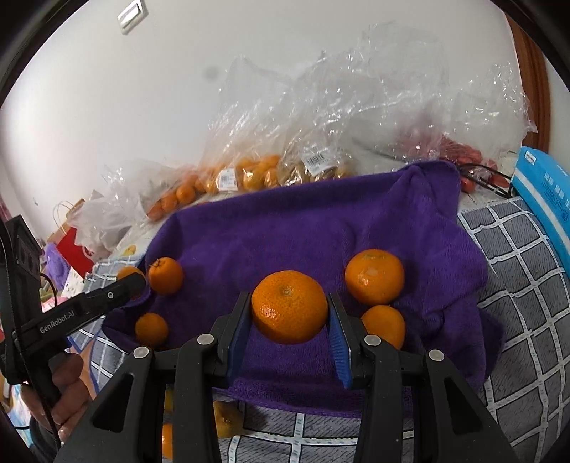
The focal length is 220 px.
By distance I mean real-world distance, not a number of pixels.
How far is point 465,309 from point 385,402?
0.293 feet

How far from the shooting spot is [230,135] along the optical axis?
1.077 feet

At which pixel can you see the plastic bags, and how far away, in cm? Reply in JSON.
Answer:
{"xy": [356, 106], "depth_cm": 21.4}

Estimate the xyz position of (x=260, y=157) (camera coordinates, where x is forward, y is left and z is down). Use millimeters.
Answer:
(336, 47, -139)

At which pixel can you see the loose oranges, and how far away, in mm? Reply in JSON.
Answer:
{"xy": [375, 276], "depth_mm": 131}

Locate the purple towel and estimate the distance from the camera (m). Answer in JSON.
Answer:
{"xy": [302, 220], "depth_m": 0.242}

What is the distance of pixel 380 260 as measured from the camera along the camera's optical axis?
0.443ft

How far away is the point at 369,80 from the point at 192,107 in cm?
35.2

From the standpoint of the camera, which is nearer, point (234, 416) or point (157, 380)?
point (157, 380)

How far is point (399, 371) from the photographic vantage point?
56mm

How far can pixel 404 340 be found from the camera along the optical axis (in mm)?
114

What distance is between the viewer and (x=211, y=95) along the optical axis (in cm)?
33.7

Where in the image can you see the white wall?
(106, 117)

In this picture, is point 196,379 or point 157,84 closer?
point 196,379

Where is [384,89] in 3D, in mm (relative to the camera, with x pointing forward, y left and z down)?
(175, -102, -163)

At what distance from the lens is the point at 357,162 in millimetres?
264

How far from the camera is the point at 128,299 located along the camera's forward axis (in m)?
0.146

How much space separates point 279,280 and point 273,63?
37.2 cm

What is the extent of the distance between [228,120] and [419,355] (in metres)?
0.379

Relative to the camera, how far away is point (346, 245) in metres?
0.193

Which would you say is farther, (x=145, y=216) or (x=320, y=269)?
(x=145, y=216)
